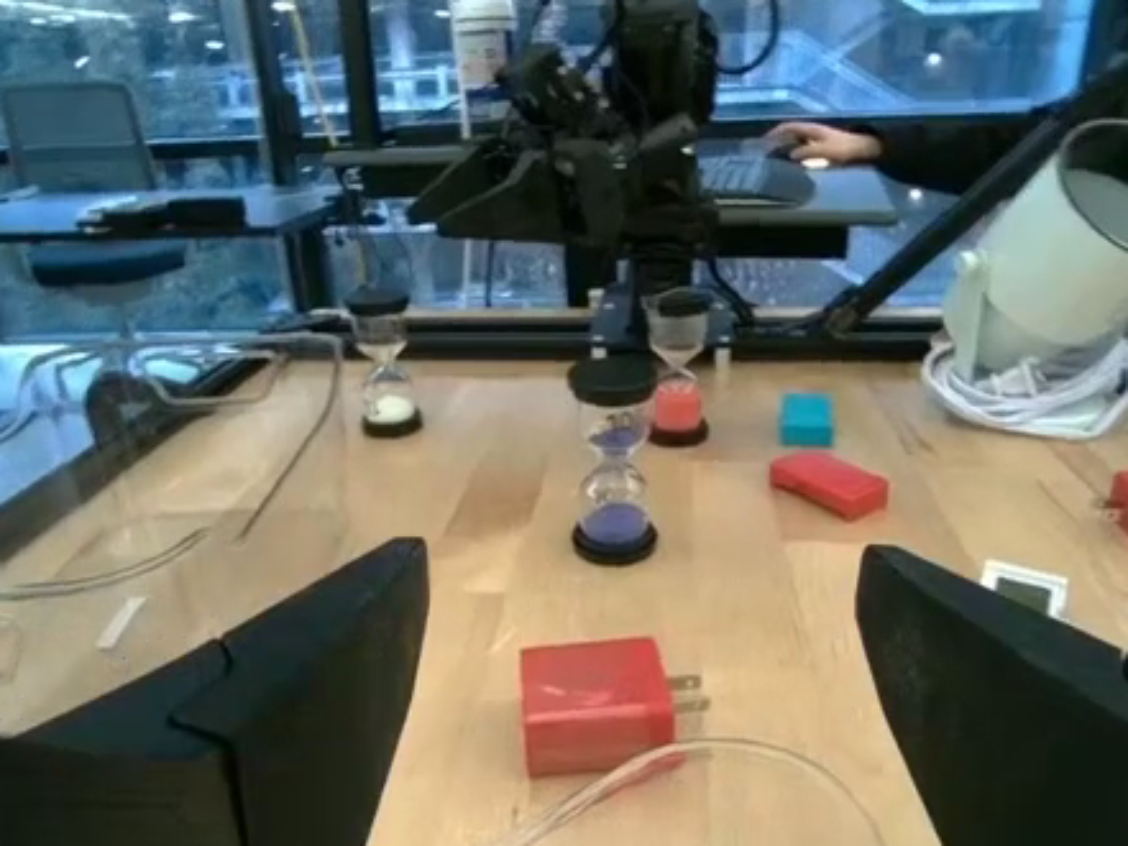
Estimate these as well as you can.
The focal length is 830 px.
Operator: What's the camera's distance to the red block? Round it.
Robot: Roughly 30 centimetres.
Operator: open gripper how much for the red block? Round it.
Robot: Best guess: 5 centimetres.
